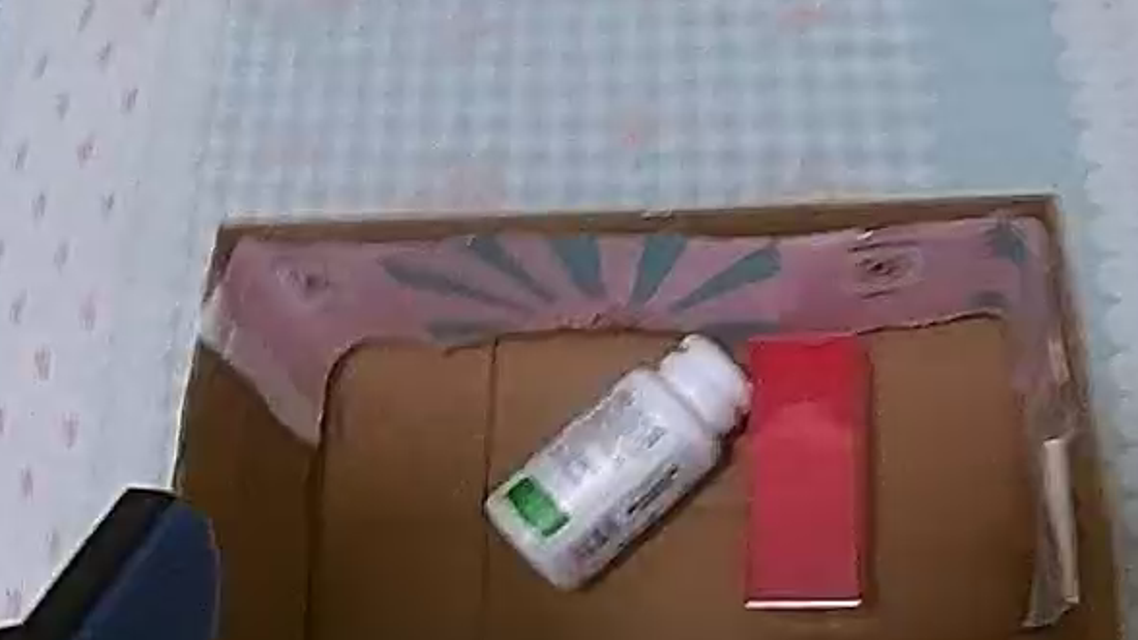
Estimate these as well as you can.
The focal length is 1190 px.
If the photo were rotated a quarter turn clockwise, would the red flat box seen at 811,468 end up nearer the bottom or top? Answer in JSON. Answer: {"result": "bottom"}
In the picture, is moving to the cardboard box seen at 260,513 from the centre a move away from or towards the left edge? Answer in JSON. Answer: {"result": "towards"}
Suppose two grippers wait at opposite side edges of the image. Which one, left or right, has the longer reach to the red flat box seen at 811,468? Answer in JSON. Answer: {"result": "left"}
